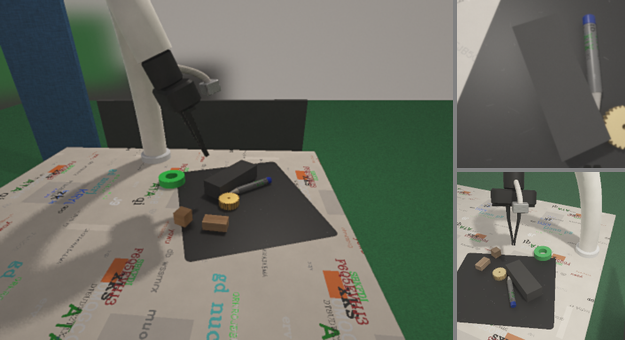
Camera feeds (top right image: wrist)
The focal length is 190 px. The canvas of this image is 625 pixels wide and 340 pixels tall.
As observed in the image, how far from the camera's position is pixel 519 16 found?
25.4 cm

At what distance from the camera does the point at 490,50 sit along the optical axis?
247 millimetres

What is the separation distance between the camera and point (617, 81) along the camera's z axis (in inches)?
9.08

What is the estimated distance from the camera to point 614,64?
235mm

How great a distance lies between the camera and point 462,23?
25.6 cm

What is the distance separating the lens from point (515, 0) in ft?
0.847

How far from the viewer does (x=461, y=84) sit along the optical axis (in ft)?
0.792
